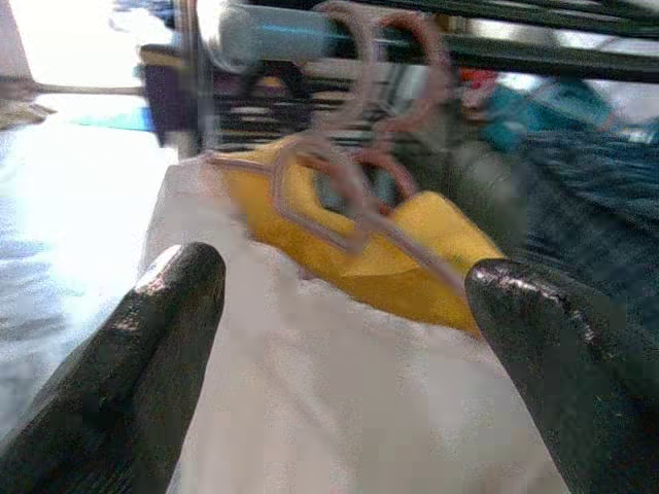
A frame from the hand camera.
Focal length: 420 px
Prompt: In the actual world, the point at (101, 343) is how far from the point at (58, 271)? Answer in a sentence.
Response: They're about 1192 mm apart.

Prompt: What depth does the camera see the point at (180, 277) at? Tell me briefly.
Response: Somewhere near 82 mm.

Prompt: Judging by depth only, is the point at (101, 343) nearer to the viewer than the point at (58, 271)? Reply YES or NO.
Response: YES

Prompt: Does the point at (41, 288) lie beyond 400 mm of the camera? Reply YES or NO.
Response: YES

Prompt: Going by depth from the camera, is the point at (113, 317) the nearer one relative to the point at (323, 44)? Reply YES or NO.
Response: YES

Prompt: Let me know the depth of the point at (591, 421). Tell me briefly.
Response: 64 mm or so.

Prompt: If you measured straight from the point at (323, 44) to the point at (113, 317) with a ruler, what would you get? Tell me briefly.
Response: Roughly 206 mm in a straight line.

